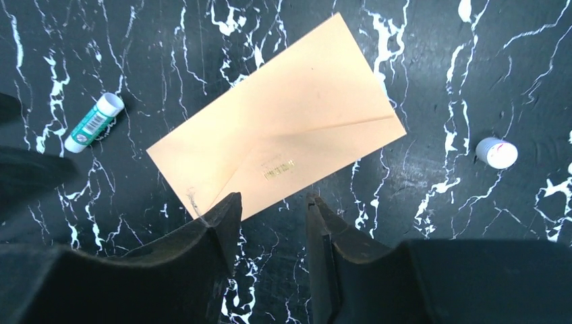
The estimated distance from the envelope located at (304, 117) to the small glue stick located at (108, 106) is 18 cm.
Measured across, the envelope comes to 11 cm.
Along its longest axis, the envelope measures 22 cm.
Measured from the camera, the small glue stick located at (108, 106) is 27 cm away.
